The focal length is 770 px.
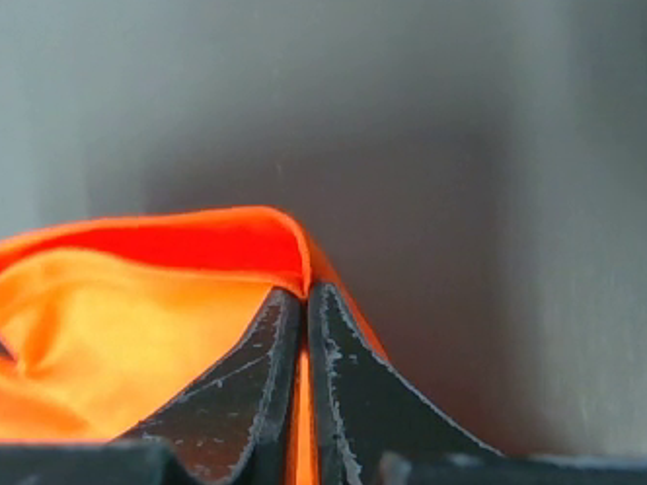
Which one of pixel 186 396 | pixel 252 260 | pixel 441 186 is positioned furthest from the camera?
pixel 441 186

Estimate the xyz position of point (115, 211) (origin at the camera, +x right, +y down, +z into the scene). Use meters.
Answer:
(-0.074, -0.011, 0.271)

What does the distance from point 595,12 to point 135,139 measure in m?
0.154

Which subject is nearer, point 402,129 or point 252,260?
point 252,260

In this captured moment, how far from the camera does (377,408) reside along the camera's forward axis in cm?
8.8

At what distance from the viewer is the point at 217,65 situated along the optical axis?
0.246 metres

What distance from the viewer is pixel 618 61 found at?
0.203m

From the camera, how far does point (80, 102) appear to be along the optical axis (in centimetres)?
26.8

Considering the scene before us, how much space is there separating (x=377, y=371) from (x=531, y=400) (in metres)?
0.143

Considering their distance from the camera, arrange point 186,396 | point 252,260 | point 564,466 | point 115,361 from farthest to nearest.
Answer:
point 115,361, point 252,260, point 186,396, point 564,466

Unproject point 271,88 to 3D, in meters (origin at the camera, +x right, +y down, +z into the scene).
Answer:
(-0.016, -0.049, 0.241)

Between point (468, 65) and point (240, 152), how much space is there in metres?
0.079

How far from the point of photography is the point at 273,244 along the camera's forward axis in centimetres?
20.1

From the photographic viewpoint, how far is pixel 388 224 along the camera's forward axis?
235mm

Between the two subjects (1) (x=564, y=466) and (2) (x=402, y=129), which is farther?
(2) (x=402, y=129)

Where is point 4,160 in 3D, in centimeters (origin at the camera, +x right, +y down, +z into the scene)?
(-12.0, -3.1, 28.6)

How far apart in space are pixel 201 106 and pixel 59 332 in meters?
0.089

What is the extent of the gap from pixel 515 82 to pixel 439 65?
0.074 ft

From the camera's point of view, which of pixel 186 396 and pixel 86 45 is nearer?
pixel 186 396

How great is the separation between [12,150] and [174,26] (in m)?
0.084

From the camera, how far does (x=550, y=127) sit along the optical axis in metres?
0.212

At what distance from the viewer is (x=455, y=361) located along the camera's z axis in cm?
23.5

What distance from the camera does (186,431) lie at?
80mm
